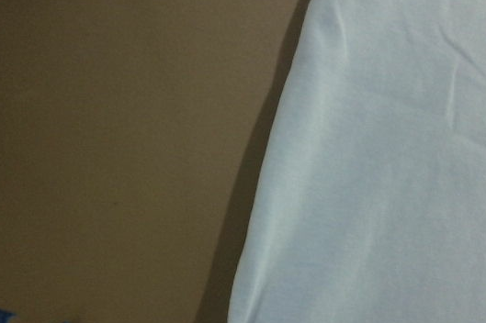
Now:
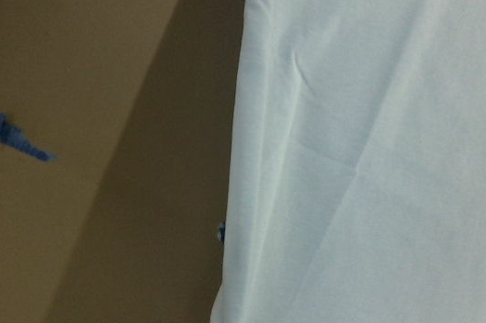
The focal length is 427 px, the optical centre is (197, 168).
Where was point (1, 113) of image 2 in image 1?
[63, 321]
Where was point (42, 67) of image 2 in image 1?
[111, 249]
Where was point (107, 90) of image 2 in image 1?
[197, 266]
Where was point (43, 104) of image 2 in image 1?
[116, 298]
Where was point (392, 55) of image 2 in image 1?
out of view
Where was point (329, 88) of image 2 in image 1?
out of view
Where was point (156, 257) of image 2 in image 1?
out of view
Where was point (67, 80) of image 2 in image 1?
[145, 261]
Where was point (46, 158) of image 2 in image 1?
out of view
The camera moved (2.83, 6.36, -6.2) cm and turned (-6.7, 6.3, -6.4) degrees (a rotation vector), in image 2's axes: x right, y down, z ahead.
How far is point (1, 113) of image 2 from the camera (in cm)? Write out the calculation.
Same point in image 1: (63, 321)
Lens distortion: small
With the camera's turn undone = (63, 321) rotated by (6.7, -6.3, 6.4) degrees = (1, 254)
Shift in y = 254 − 113 = 141 px
Pixels from centre = 254 − 168 = 86 px
Depth = (focal length × move down − pixels from centre × move ahead) ÷ shift = (427 × 6.36 − 86 × (-6.2)) ÷ 141 = (2715.72 − (-533.2)) ÷ 141 = 3248.92 ÷ 141 = 23.0 cm
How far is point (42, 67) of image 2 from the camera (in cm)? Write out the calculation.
Same point in image 1: (111, 249)
Lens distortion: small
With the camera's turn undone = (111, 249) rotated by (6.7, -6.3, 6.4) degrees = (57, 187)
Shift in y = 187 − 67 = 120 px
Pixels from centre = 187 − 168 = 19 px
Depth = (focal length × move down − pixels from centre × move ahead) ÷ shift = (427 × 6.36 − 19 × (-6.2)) ÷ 120 = (2715.72 − (-117.8)) ÷ 120 = 2833.52 ÷ 120 = 23.6 cm
